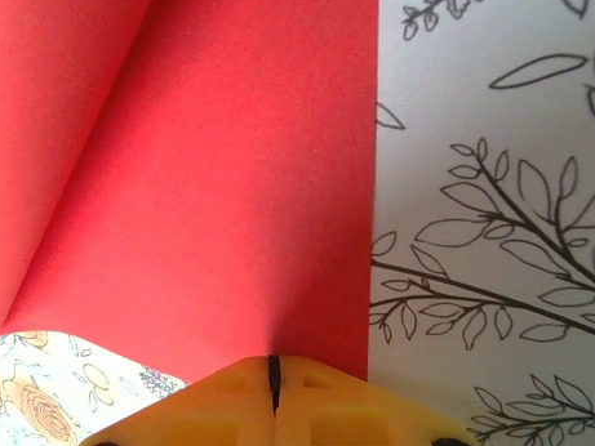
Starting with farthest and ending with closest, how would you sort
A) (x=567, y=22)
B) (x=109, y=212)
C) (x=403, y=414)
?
1. (x=109, y=212)
2. (x=403, y=414)
3. (x=567, y=22)

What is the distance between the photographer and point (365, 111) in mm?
65

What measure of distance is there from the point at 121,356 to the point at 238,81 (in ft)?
0.255

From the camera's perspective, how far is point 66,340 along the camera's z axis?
0.422ft

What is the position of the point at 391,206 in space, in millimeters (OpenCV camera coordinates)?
(13, -2, 70)

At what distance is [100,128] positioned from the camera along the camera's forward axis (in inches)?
3.27

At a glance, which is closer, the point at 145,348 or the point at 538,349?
the point at 538,349

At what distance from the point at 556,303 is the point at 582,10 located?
0.116ft

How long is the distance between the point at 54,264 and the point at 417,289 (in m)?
0.078

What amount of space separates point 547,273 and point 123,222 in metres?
0.070

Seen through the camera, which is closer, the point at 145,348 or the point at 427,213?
the point at 427,213

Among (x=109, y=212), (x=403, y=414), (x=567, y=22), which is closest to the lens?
(x=567, y=22)

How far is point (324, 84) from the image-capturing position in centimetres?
6.5

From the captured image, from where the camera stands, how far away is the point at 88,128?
81mm

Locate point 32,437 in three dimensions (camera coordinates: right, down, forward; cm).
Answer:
(-9.0, 7.3, 17.0)

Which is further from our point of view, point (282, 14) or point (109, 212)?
point (109, 212)

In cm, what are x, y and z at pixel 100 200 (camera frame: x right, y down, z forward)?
(-3.7, -0.4, 9.2)

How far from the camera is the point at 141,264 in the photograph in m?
0.096

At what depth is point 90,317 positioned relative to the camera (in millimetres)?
114

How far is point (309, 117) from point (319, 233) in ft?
0.059

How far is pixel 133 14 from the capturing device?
0.219 feet

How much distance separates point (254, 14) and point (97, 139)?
3.8 centimetres

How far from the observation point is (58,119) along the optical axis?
0.074 metres
